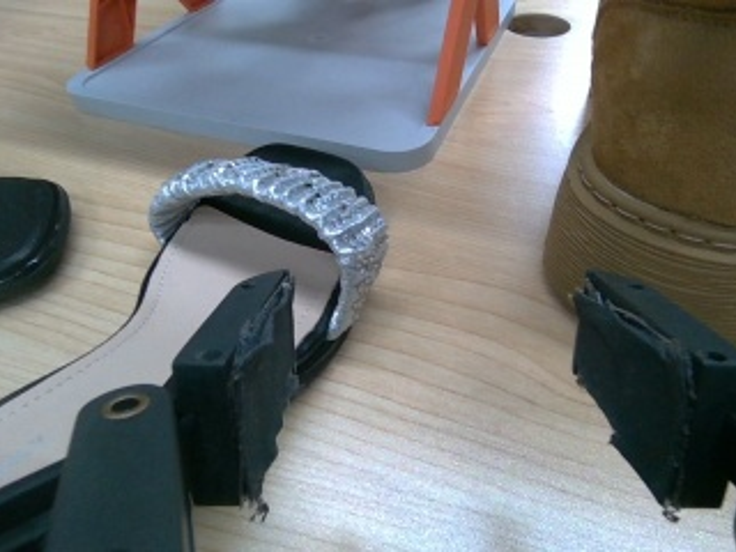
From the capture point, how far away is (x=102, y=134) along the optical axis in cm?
29.6

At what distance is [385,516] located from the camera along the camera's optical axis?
0.461 feet

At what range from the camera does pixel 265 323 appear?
8.3 centimetres

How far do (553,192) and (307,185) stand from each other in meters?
0.13

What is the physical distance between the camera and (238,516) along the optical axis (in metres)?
0.14

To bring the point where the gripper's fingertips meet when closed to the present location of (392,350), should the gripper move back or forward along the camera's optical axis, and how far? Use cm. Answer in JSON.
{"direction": "forward", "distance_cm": 6.7}

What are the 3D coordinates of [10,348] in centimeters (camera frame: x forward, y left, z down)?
(19.2, 13.3, 2.7)

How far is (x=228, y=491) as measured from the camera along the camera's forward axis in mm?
70

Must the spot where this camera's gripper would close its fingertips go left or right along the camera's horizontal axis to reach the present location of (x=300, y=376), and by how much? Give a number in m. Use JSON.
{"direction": "left", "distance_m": 0.036}

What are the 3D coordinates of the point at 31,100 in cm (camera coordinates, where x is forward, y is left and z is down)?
(33.2, 21.8, -11.4)

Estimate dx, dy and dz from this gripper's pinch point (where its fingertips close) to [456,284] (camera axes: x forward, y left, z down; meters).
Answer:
(0.087, -0.021, -0.003)

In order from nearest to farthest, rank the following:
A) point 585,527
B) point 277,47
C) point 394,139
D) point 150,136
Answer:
point 585,527 → point 394,139 → point 150,136 → point 277,47

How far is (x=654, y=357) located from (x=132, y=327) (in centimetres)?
15.0

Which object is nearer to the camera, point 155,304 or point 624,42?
point 624,42

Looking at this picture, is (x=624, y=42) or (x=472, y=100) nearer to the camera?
(x=624, y=42)

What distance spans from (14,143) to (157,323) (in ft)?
0.67

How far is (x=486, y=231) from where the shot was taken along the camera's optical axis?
21.9 cm

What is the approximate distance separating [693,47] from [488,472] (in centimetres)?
13.1

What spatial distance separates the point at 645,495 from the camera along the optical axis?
0.14 m

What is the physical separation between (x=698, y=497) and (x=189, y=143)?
0.921 feet

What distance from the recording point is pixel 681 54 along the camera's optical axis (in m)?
0.13

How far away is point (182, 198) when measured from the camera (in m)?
0.19

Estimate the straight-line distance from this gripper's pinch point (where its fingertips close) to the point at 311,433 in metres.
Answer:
0.07

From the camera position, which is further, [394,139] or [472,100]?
[472,100]

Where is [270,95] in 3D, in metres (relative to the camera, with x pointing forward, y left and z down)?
(0.301, 0.058, -0.108)

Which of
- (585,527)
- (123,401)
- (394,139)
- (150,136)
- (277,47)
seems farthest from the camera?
(277,47)

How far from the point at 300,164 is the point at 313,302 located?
7.9cm
